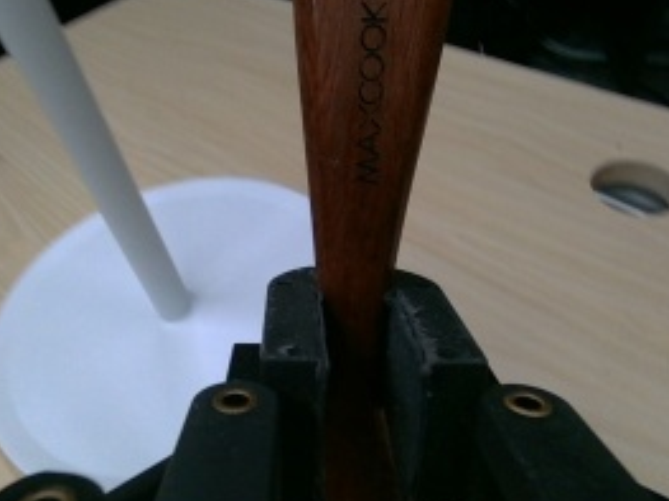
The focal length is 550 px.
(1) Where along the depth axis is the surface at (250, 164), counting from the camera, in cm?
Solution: Roughly 38.6 cm.
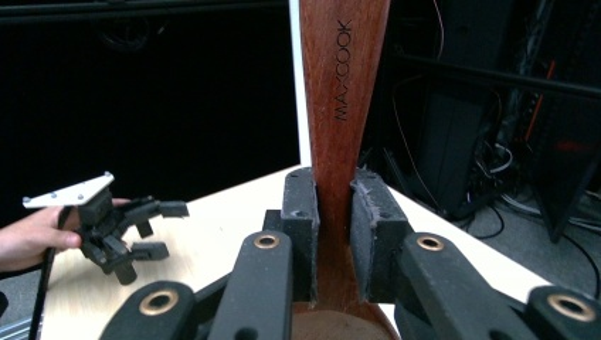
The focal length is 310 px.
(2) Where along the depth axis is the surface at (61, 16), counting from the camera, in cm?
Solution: Roughly 75.2 cm.
